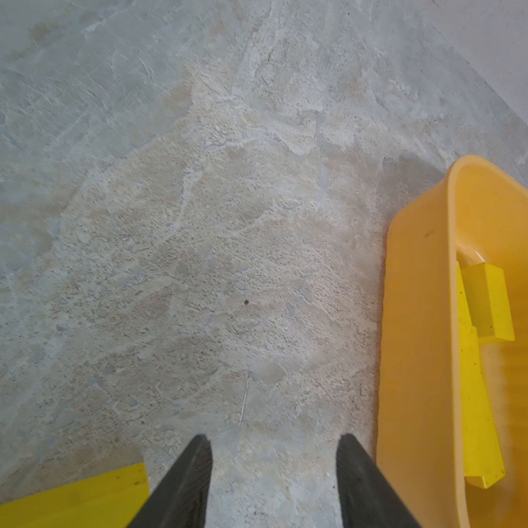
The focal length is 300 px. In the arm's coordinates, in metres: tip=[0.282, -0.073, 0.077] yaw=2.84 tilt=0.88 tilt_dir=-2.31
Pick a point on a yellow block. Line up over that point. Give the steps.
Yellow block: at (485, 284)
Going straight down, the gripper lands at: (217, 418)
Offset right in the picture ≈ 0.206 m
Offset up in the picture ≈ 0.084 m
Picture right, in the arm's axes = (cos(yaw), sin(yaw)) = (cos(2.84), sin(2.84)) = (-0.955, 0.297)
Picture up, in the arm's axes = (-sin(yaw), cos(yaw)) = (-0.297, -0.955)
Move = offset right × picture right + offset up × picture up = 0.206 × (-0.955, 0.297) + 0.084 × (-0.297, -0.955) = (-0.222, -0.019) m
Goal = tip + move = (0.282, -0.073) + (-0.222, -0.019) = (0.060, -0.092) m
Distance to move = √((-0.222)² + (-0.019)²) = 0.223 m
Lined up to begin with (within 0.02 m)? 0.223 ≥ 0.02, so no
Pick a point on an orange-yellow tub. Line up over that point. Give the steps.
Orange-yellow tub: at (476, 221)
Going straight down, the gripper lands at: (217, 418)
Offset right in the picture ≈ 0.212 m
Offset up in the picture ≈ 0.138 m
Picture right, in the arm's axes = (cos(yaw), sin(yaw)) = (cos(2.84), sin(2.84)) = (-0.955, 0.297)
Picture up, in the arm's axes = (-sin(yaw), cos(yaw)) = (-0.297, -0.955)
Move = offset right × picture right + offset up × picture up = 0.212 × (-0.955, 0.297) + 0.138 × (-0.297, -0.955) = (-0.243, -0.069) m
Goal = tip + move = (0.282, -0.073) + (-0.243, -0.069) = (0.039, -0.142) m
Distance to move = √((-0.243)² + (-0.069)²) = 0.253 m
Lined up to begin with (within 0.02 m)? 0.253 ≥ 0.02, so no
